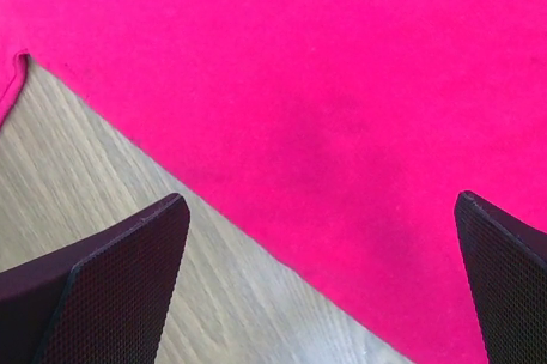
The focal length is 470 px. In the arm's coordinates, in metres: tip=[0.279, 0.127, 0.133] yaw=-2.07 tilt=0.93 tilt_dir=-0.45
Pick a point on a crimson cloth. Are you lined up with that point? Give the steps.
Crimson cloth: pixel (342, 40)
Spot straight below the gripper: (340, 187)
Error right in the picture ≈ 0.002 m
Error up in the picture ≈ 0.084 m
Picture right, in the arm's axes = (cos(yaw), sin(yaw)) = (cos(-2.07), sin(-2.07)) = (-0.479, -0.878)
Picture up, in the arm's axes = (-sin(yaw), cos(yaw)) = (0.878, -0.479)
Move = error right × picture right + error up × picture up = 0.002 × (-0.479, -0.878) + 0.084 × (0.878, -0.479) = (0.073, -0.042) m
Goal = tip + move = (0.279, 0.127) + (0.073, -0.042) = (0.352, 0.085) m
Length of the move = √(0.073² + (-0.042)²) = 0.084 m
Lined up (within 0.02 m)? 0.084 ≥ 0.02, so no
